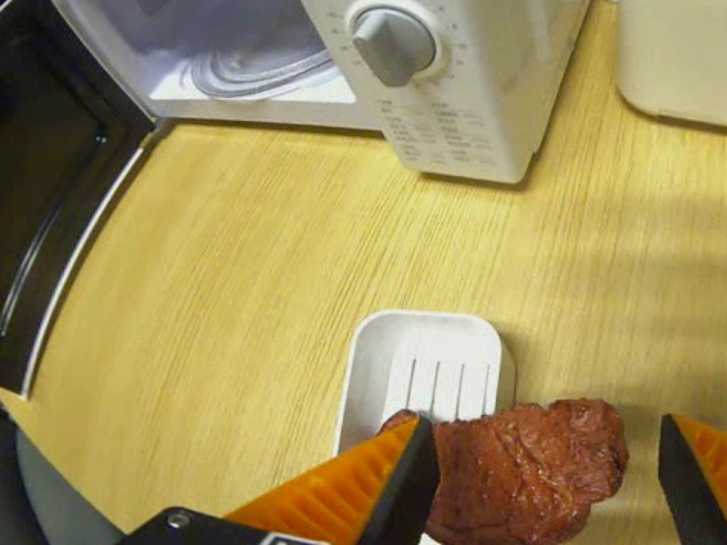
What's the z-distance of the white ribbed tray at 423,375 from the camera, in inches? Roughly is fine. 10 in
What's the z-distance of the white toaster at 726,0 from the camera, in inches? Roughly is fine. 6 in
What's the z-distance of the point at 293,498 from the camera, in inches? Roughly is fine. 5 in
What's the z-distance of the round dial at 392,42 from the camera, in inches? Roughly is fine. 8 in
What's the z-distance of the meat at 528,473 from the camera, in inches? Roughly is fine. 6 in
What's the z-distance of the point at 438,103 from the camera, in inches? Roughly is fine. 9 in
